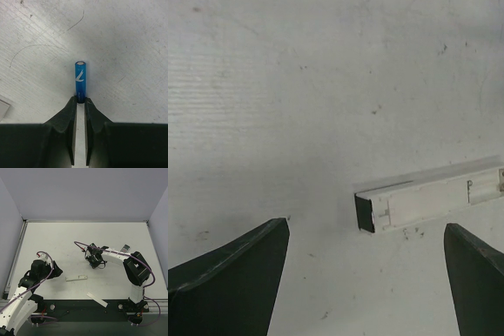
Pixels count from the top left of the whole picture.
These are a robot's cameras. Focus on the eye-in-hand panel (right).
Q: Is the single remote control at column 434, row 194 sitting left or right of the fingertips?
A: right
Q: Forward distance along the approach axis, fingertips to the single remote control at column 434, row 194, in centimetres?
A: 8.0 cm
